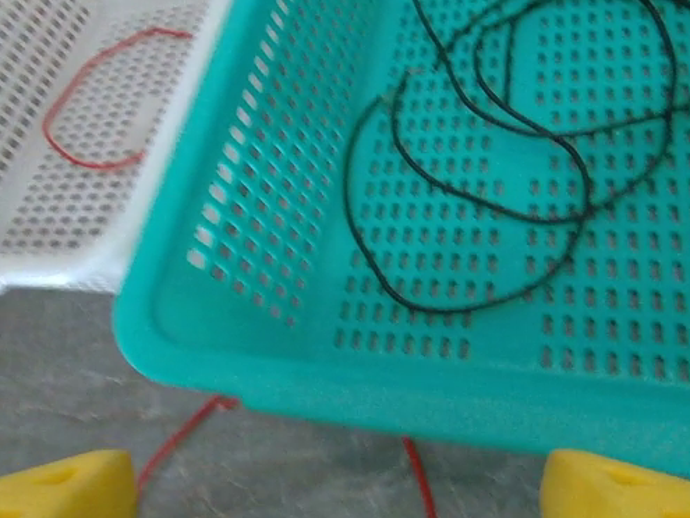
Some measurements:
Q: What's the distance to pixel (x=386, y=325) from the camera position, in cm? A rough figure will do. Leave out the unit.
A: 27
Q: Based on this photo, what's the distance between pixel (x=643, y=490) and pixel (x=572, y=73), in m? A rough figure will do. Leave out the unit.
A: 0.29
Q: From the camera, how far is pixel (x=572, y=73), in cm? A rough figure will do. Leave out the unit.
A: 31
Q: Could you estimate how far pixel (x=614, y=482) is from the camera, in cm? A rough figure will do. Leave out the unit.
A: 8
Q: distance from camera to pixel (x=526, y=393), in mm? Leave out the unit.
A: 141
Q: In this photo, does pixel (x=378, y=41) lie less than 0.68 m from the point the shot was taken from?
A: Yes.
